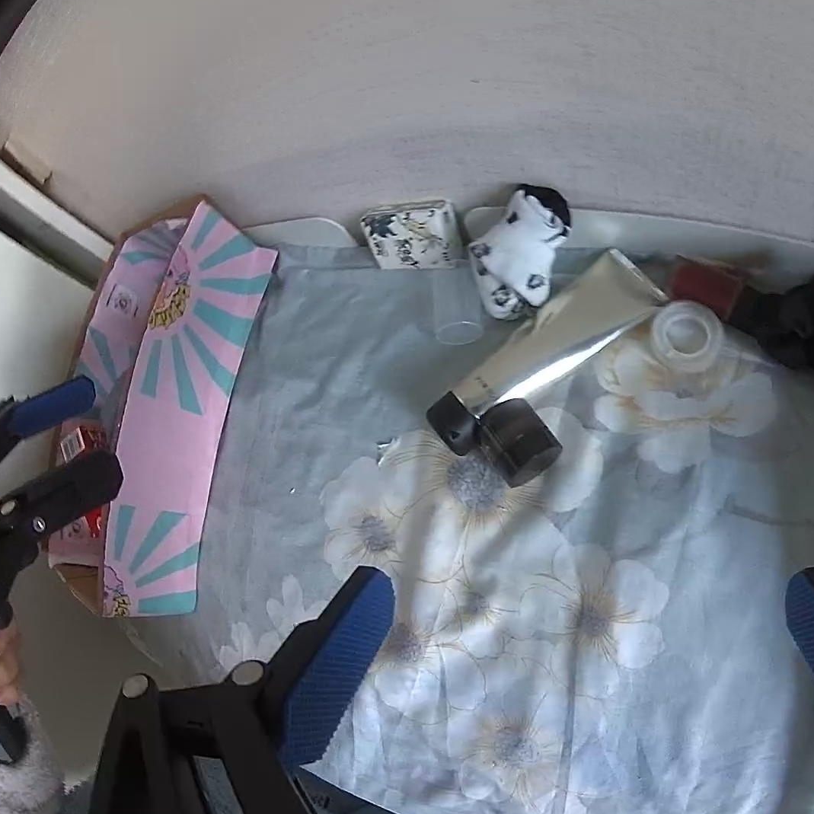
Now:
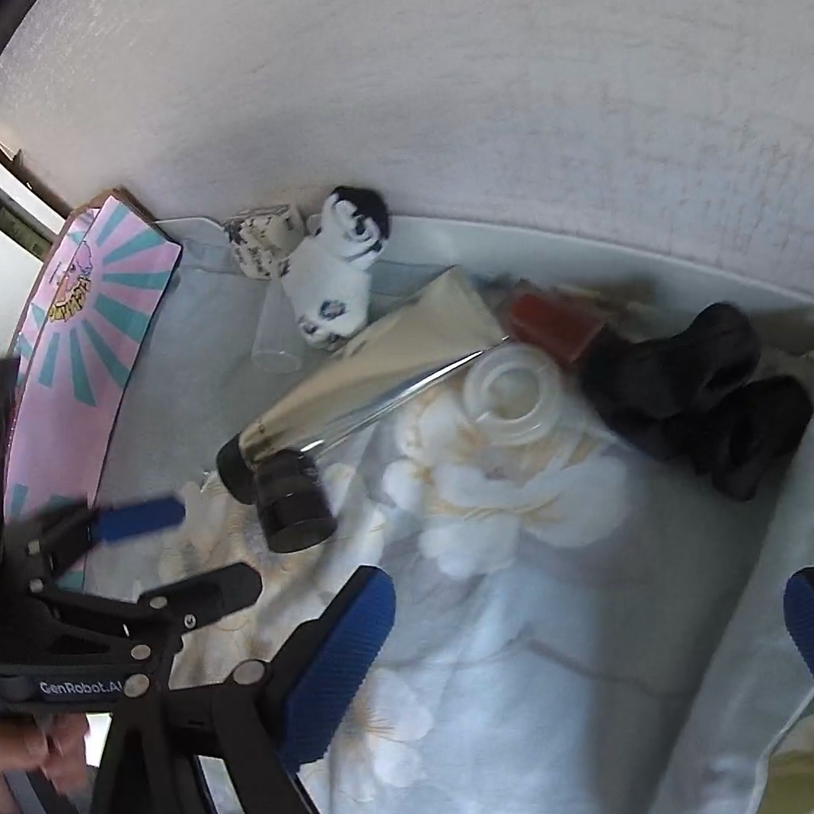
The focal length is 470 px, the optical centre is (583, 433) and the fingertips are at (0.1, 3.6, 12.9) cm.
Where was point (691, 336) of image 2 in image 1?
out of view
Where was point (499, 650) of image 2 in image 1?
[713, 519]
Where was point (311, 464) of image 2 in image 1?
[531, 407]
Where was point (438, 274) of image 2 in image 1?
[599, 255]
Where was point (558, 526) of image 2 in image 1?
[736, 423]
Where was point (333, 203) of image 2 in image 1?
[524, 197]
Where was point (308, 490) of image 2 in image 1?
[537, 428]
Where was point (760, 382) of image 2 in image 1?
out of view
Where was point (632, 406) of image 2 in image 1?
[787, 332]
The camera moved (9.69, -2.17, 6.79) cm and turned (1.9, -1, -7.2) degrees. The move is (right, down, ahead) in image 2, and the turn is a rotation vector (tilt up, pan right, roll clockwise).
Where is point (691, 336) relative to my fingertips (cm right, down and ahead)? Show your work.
In image 1: out of view, so can't triangulate
Depth by eye ≈ 16.0 cm
Right of the camera ≈ 3.8 cm
Down from the camera ≈ -3.4 cm
Offset = (right, down, depth) - fingertips = (3.8, -3.4, 16.0) - (0.1, 3.6, 12.9) = (3.7, -7.0, 3.1) cm
Would closing now pinch that exact spot? no
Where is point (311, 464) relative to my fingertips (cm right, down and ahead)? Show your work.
In image 1: (531, 407)
Lens distortion: too large to triangulate
Depth by eye ≈ 17.9 cm
Right of the camera ≈ -11.8 cm
Down from the camera ≈ 1.4 cm
Offset = (right, down, depth) - fingertips = (-11.8, 1.4, 17.9) - (0.1, 3.6, 12.9) = (-11.9, -2.2, 5.0) cm
Would closing now pinch that exact spot? no
